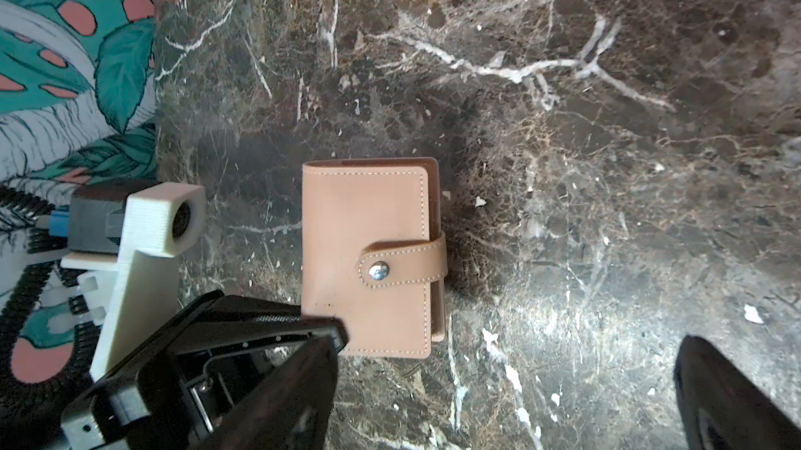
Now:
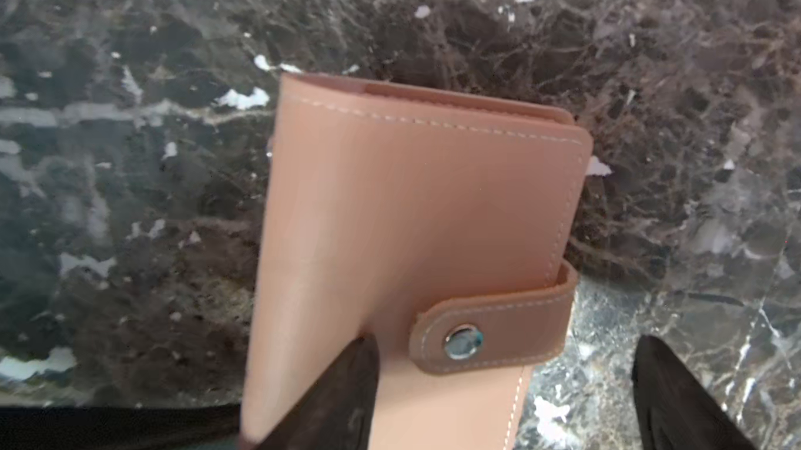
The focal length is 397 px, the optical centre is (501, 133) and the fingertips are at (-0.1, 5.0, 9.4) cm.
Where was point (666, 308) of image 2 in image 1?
[524, 271]
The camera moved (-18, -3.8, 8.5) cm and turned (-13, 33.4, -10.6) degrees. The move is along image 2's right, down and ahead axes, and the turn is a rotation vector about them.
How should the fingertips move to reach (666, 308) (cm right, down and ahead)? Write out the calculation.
Same point in image 1: (524, 271)
Lens distortion: small
Corrected for the turn = (524, 271) rotated by (13, -33.4, 10.6) degrees = (255, 167)
Shift in x = 255 - 666 = -411 px
Pixels from centre = 255 - 501 = -246 px
Depth = (focal length * move right - pixels from centre * move ahead) / shift = (397 * (-18) - (-246) * 8.5) / (-411) = (-7146 - (-2091)) / (-411) = -5055 / (-411) = 12.3 cm
Right of the camera: about 5.1 cm
Down from the camera: about 5.1 cm
Offset = (right, down, depth) - fingertips = (5.1, 5.1, 12.3) - (-0.1, 5.0, 9.4) = (5.2, 0.1, 2.9) cm
Between the fingers? no
